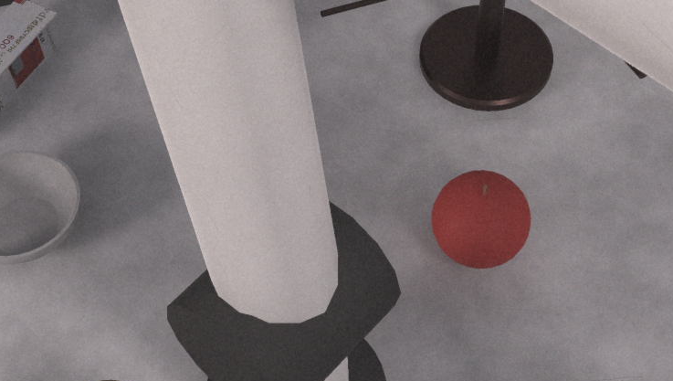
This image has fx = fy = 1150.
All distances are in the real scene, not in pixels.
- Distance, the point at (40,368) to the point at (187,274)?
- roughly 0.136m
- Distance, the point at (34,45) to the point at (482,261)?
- roughly 0.459m
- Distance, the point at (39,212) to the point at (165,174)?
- roughly 0.111m
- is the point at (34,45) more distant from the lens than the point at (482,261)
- yes
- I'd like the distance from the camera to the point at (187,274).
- roughly 0.945m
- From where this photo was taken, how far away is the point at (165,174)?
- roughly 1.003m
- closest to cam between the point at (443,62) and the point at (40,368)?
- the point at (40,368)
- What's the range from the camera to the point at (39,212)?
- roughly 0.979m
